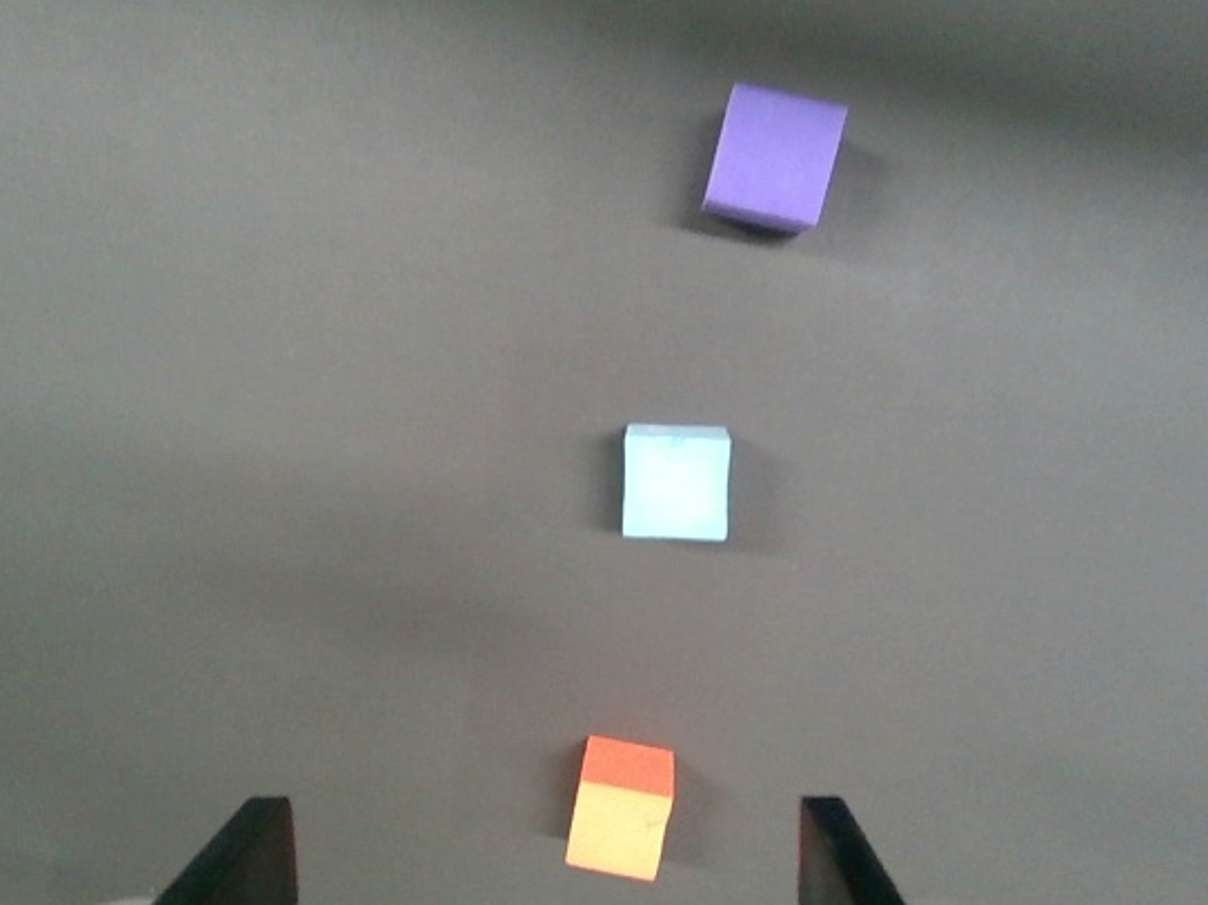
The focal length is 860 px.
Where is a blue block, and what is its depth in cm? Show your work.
Position in the image: (672, 481)
Edges: (624, 481), (728, 484)
Size in pixels = √((728 − 624)² + (484 − 481)²) = 104 px
Physical size ≈ 6.0 cm
Depth = focal length × physical size / size in pixels = 860 × 6.0 / 104 = 49.6 cm
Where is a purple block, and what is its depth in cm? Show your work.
Position in the image: (773, 158)
Edges: (718, 145), (830, 173)
Size in pixels = √((830 − 718)² + (173 − 145)²) = 115 px
Physical size ≈ 6.1 cm
Depth = focal length × physical size / size in pixels = 860 × 6.1 / 115 = 45.6 cm
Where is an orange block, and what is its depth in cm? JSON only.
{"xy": [619, 808], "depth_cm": 54.7}
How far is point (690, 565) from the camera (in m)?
0.569
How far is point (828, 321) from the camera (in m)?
0.524
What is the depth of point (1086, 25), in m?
0.475
